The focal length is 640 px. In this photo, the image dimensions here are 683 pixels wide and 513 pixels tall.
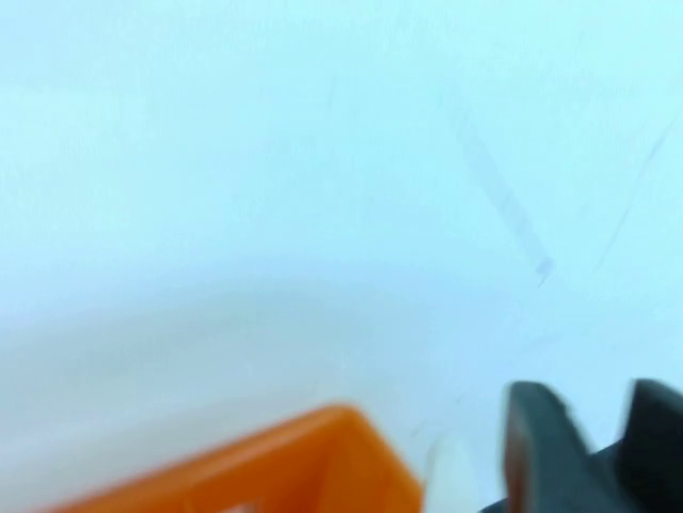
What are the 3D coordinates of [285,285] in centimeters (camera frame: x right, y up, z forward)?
(-2.3, -0.9, 28.7)

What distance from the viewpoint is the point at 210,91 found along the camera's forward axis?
0.787ft

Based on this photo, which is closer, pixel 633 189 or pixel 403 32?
pixel 403 32

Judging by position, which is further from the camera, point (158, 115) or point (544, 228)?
point (544, 228)

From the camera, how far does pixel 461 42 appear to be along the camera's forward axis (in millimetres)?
286

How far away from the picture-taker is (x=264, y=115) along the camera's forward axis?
25.4cm

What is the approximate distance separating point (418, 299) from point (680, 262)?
22.5 centimetres

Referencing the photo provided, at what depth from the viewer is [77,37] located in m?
0.212

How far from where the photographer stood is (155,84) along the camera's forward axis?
9.03 inches

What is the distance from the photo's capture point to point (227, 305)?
27.6cm

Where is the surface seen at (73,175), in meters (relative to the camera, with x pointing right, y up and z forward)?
(-0.093, 0.031, 0.228)

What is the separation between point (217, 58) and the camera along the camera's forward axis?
0.775 feet

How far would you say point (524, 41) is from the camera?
0.303m

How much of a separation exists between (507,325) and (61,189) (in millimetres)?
259

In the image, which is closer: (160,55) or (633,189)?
(160,55)

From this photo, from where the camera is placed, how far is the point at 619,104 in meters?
0.352

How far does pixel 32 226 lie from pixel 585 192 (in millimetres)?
286

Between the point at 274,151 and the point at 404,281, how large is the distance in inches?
4.02

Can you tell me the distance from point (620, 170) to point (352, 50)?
0.197 metres

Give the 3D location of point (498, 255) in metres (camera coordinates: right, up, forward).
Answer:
(0.089, 0.005, 0.355)

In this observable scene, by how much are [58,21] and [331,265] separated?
145mm
